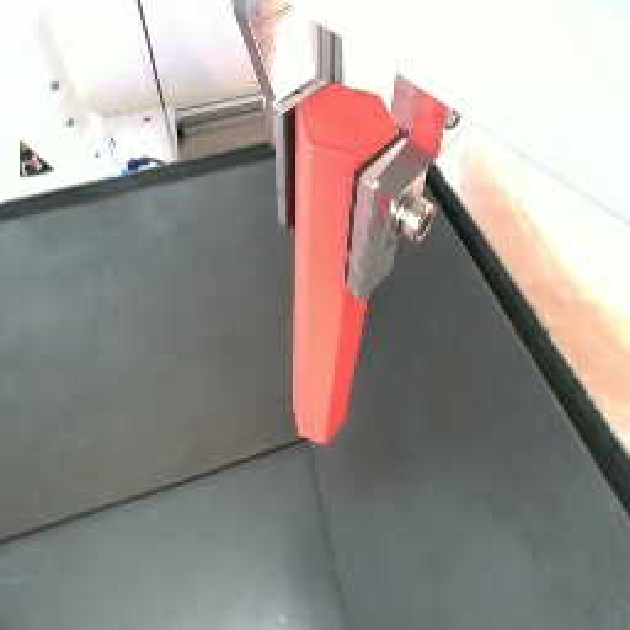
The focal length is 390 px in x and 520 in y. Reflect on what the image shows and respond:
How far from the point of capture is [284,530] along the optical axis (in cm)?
35.3

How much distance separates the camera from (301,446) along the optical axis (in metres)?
0.393

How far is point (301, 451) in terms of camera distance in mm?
390

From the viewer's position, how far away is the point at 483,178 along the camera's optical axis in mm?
564

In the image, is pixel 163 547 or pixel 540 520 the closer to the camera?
pixel 540 520

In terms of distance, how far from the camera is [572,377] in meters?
0.253

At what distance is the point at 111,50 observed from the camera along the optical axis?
0.755 m

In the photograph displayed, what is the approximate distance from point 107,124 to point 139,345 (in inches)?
20.71

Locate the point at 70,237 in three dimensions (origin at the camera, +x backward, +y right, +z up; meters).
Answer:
(-0.331, -0.205, 0.052)

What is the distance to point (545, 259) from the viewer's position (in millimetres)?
487

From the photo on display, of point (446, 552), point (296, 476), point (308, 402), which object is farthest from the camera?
point (296, 476)

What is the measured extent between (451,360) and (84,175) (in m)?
0.468

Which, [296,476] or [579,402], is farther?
[296,476]

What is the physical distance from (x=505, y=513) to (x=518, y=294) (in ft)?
0.394

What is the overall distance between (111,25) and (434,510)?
0.839 metres

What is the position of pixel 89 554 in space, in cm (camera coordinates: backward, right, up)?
(-34.6, -19.7, -16.1)

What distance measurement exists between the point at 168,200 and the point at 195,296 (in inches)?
2.68

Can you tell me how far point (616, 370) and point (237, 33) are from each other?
0.781 m

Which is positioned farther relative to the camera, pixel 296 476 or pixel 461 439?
pixel 296 476

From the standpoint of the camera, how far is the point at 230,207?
35.2 centimetres

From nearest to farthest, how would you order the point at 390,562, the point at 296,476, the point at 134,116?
the point at 390,562 < the point at 296,476 < the point at 134,116

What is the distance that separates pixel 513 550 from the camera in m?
0.241

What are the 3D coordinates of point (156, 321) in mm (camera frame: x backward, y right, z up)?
(-350, -138, -2)
